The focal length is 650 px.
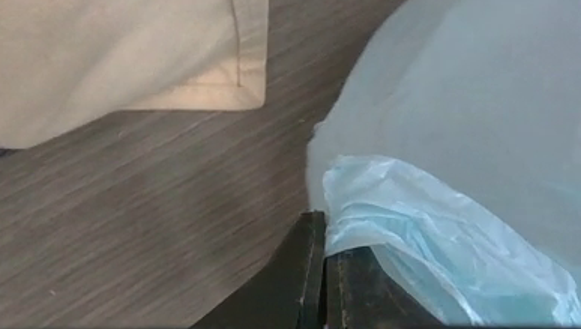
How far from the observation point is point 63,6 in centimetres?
14.6

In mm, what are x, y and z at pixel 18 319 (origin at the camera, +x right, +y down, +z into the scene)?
(-119, 68, 294)

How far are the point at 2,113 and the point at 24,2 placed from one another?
0.132 feet

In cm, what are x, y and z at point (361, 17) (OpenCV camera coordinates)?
(3.8, -7.9, 34.5)

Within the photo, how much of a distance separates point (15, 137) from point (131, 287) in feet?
0.443

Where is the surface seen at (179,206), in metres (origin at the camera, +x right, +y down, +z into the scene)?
(-0.052, 0.020, 0.313)

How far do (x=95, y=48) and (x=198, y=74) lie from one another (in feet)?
0.402

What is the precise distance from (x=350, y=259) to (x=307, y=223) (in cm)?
2.5

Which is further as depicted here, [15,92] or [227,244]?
[227,244]

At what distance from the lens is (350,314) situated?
3.43 inches

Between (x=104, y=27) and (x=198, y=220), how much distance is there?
15.3 cm

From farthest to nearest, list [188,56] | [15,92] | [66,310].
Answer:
1. [66,310]
2. [188,56]
3. [15,92]

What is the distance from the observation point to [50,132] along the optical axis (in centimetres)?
21.0

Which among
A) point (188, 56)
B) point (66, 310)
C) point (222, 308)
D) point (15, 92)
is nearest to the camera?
point (222, 308)

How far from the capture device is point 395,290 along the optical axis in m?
0.097

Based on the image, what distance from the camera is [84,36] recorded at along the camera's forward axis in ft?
0.550

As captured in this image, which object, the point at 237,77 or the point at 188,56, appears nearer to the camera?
the point at 188,56

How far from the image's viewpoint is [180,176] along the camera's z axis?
31.5 centimetres

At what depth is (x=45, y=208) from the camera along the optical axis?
0.989 feet

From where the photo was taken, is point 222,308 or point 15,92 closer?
point 222,308

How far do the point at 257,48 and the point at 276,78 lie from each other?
35mm

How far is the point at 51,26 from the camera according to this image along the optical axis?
0.149m

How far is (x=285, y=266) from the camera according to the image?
4.29 inches
